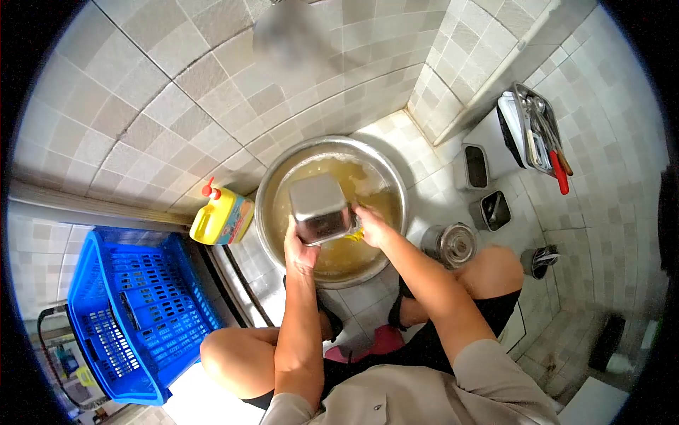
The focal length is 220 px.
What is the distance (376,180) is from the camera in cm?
68.5

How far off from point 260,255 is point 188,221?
11.89 inches

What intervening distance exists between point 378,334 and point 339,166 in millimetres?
626

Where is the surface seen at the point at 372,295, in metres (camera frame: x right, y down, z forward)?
(0.105, 0.266, 0.743)

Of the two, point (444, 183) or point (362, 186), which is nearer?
point (362, 186)

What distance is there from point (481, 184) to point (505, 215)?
167mm

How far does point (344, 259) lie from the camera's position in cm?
68.8

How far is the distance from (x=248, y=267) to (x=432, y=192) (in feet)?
2.446

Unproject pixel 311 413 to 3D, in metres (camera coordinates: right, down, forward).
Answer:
(-0.053, 0.320, 0.254)

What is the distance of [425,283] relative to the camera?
37.0cm

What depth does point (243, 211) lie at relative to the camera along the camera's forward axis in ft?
2.198

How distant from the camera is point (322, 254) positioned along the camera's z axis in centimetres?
69.9

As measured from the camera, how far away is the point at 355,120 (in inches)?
27.70

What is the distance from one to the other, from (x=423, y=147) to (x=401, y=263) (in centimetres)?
54.3

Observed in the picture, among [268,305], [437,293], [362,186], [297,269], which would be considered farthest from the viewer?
[268,305]

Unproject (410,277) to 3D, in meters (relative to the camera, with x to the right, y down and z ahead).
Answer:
(0.137, 0.113, 0.416)

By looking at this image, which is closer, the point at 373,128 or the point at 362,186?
the point at 362,186

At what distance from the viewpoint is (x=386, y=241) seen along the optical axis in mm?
468

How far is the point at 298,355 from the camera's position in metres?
0.352

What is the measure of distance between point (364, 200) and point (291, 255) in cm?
30.4

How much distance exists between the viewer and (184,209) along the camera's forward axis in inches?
22.21

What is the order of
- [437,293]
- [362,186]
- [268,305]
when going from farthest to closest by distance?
[268,305] → [362,186] → [437,293]
